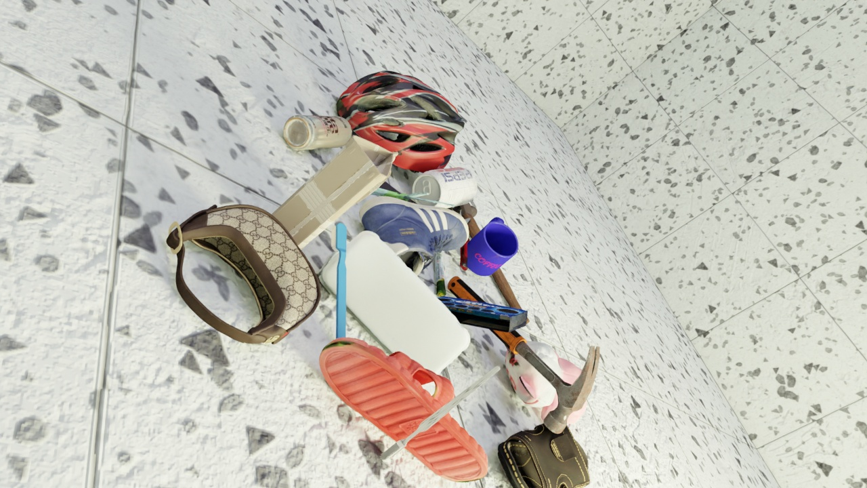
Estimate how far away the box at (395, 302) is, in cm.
85.4
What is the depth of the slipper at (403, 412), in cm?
71.4
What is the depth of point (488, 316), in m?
0.95
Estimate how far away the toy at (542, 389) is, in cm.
108.4
